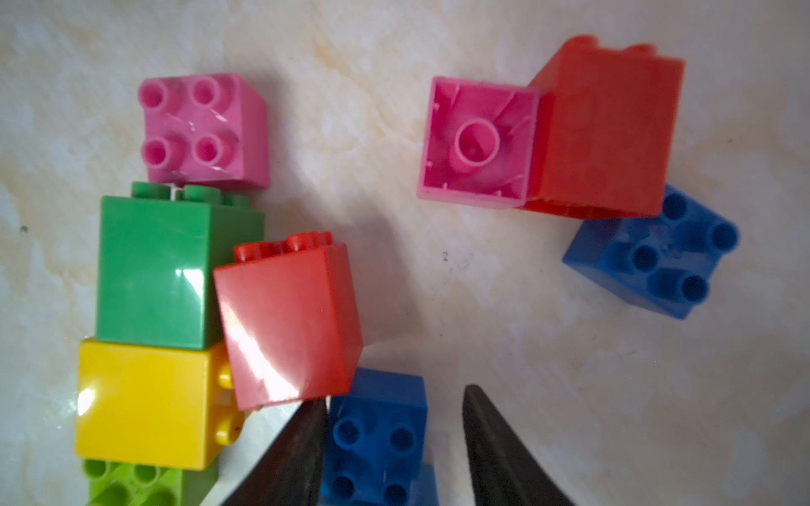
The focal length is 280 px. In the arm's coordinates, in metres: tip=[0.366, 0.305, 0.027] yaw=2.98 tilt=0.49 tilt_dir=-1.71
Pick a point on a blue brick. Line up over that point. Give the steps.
Blue brick: pixel (379, 434)
Where the gripper would land: (396, 405)
Gap right in the picture ≈ -0.005 m
Gap up in the picture ≈ -0.006 m
Picture right, in the arm's axes = (cos(yaw), sin(yaw)) = (cos(2.98), sin(2.98)) = (-0.987, 0.161)
Picture up, in the arm's axes = (-sin(yaw), cos(yaw)) = (-0.161, -0.987)
Move = gap right · picture right + gap up · picture up = -0.005 · (-0.987, 0.161) + (-0.006) · (-0.161, -0.987) = (0.006, 0.005) m
New position = tip + move = (0.366, 0.305) + (0.006, 0.005) = (0.372, 0.310) m
Length of the move = √(0.006² + 0.005²) = 0.008 m
Lined up before the move (within 0.02 m)? 0.008 < 0.02, so yes
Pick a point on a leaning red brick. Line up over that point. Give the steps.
Leaning red brick: pixel (287, 324)
Where the gripper would land: (396, 405)
Gap right in the picture ≈ -0.030 m
Gap up in the picture ≈ 0.029 m
Picture right, in the arm's axes = (cos(yaw), sin(yaw)) = (cos(2.98), sin(2.98)) = (-0.987, 0.161)
Picture up, in the arm's axes = (-sin(yaw), cos(yaw)) = (-0.161, -0.987)
Move = gap right · picture right + gap up · picture up = -0.030 · (-0.987, 0.161) + 0.029 · (-0.161, -0.987) = (0.025, -0.033) m
New position = tip + move = (0.366, 0.305) + (0.025, -0.033) = (0.391, 0.272) m
Length of the move = √(0.025² + (-0.033)²) = 0.041 m
Lined up before the move (within 0.02 m)? 0.041 ≥ 0.02, so no
